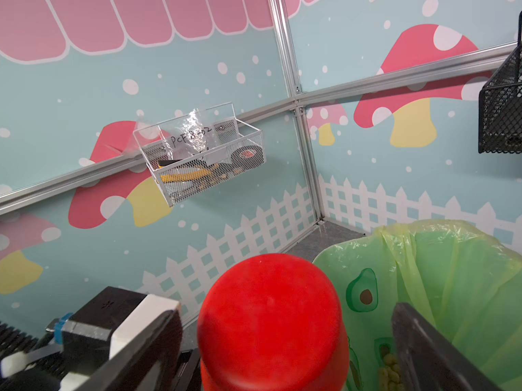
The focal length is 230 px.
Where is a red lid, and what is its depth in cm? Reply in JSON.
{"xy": [271, 330], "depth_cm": 9.5}
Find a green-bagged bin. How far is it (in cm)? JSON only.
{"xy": [433, 264], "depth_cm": 30.1}
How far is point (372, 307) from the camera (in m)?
0.323
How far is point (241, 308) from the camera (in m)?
0.103
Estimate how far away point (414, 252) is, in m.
0.303
